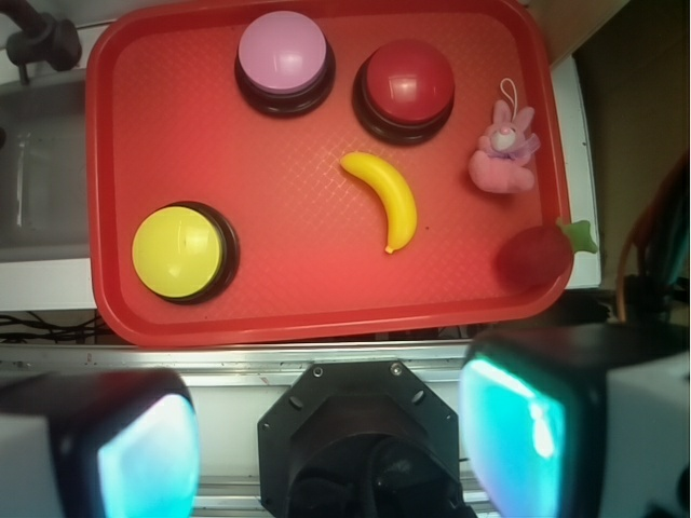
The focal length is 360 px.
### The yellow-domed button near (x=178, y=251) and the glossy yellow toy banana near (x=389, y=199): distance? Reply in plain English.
Straight-line distance, the yellow-domed button near (x=178, y=251) to the glossy yellow toy banana near (x=389, y=199): 16.8 cm.

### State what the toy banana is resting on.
The toy banana is resting on a red tray.

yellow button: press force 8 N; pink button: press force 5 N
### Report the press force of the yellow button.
The yellow button's press force is 8 N.

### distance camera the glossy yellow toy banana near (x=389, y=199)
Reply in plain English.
From the lens, the glossy yellow toy banana near (x=389, y=199) is about 28.4 cm away.

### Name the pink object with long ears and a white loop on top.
It is a pink plush bunny.

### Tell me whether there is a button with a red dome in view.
Yes, there is a button with a red dome.

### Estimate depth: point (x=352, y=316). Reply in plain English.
Point (x=352, y=316) lies at roughly 29.5 cm from the camera.

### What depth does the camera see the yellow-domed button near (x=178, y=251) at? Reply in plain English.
The distance from the camera to the yellow-domed button near (x=178, y=251) is 26.8 cm.

